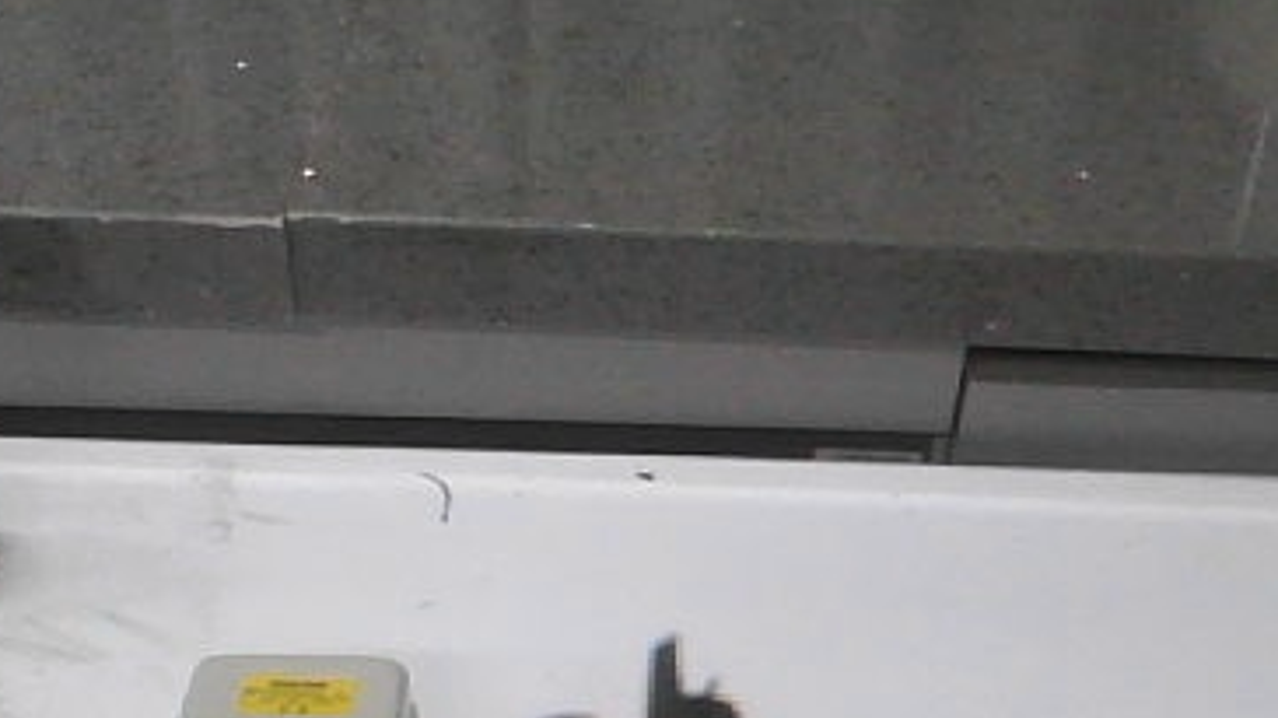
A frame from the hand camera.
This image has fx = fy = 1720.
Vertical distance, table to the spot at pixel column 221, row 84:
9.4 cm
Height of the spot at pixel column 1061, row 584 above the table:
0.0 cm
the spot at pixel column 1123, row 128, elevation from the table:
9.5 cm
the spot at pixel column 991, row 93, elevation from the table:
9.4 cm
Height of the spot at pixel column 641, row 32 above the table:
9.3 cm
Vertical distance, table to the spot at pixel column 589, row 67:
9.4 cm
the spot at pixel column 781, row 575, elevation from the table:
0.0 cm
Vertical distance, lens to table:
37.2 cm
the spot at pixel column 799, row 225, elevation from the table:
9.4 cm
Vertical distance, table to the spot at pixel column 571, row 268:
8.0 cm
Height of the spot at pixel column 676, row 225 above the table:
9.4 cm
